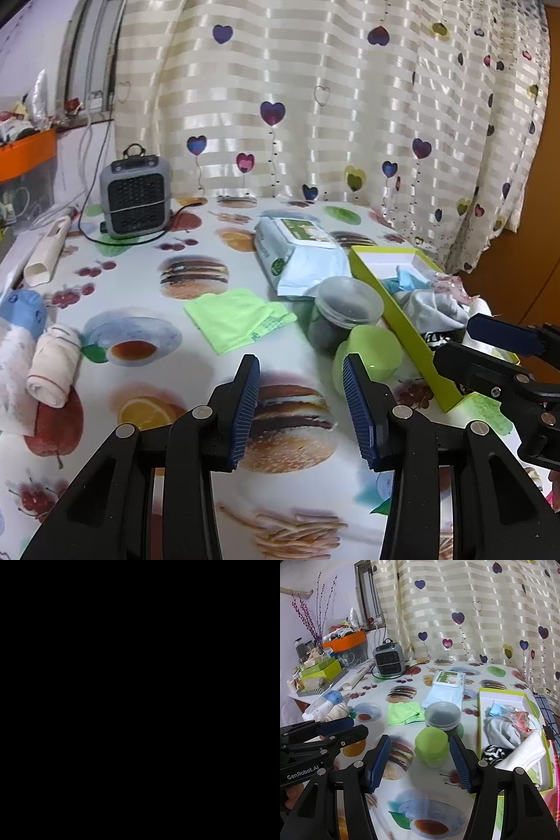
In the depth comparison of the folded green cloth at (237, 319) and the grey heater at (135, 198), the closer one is the folded green cloth.
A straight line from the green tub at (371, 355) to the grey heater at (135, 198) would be 15.3 inches long.
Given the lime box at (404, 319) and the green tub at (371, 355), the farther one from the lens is the lime box.
